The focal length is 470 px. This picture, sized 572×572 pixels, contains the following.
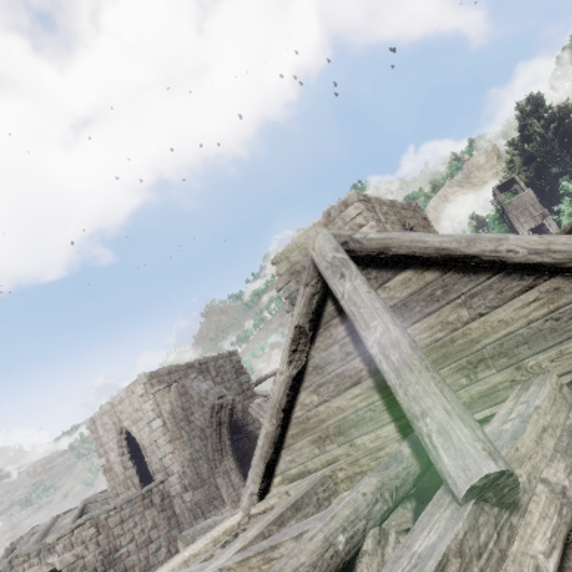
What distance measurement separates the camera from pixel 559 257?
507 cm

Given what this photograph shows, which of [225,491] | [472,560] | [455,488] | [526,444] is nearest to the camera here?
[472,560]

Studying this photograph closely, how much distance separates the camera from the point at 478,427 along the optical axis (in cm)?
330

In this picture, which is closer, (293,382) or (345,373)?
(345,373)

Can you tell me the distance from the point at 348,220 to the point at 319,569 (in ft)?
41.1

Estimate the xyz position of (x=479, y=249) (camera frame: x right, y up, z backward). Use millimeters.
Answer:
(2402, 453, -5628)

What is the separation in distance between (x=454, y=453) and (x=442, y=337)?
10.7 feet

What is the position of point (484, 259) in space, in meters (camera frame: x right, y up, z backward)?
(2.46, 0.33, -5.63)

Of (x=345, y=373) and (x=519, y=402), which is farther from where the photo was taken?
(x=345, y=373)

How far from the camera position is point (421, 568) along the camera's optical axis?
2575 millimetres

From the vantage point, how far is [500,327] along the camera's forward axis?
18.8 feet

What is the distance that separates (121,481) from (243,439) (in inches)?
240

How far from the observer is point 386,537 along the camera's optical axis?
4.53 meters

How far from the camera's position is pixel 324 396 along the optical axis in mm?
7705

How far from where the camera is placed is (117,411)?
77.6 ft

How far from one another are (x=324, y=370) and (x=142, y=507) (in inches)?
645

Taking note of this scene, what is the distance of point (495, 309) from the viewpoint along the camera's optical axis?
5.74 metres

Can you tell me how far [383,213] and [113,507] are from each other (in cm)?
1569

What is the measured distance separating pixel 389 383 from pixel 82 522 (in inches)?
737

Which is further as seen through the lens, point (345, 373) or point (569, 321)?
point (345, 373)

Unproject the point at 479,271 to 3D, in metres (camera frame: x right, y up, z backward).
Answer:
(2.48, 0.19, -5.82)

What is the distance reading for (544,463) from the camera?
3904 mm

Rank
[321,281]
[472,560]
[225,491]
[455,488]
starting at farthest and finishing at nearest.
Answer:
[225,491] > [321,281] > [455,488] > [472,560]
